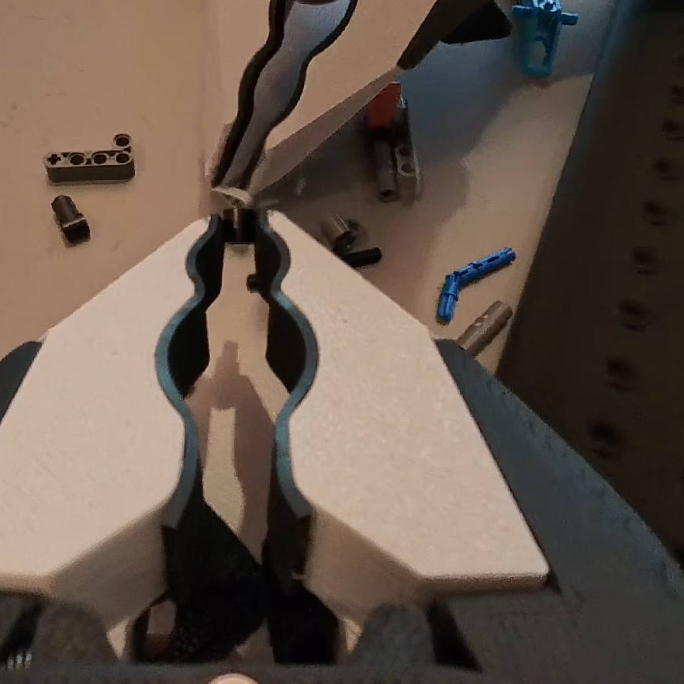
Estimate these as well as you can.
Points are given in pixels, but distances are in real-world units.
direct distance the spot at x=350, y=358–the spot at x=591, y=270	14 centimetres
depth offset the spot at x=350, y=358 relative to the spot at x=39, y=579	3 centimetres
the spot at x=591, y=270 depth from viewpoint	21 centimetres
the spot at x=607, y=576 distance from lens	7 centimetres
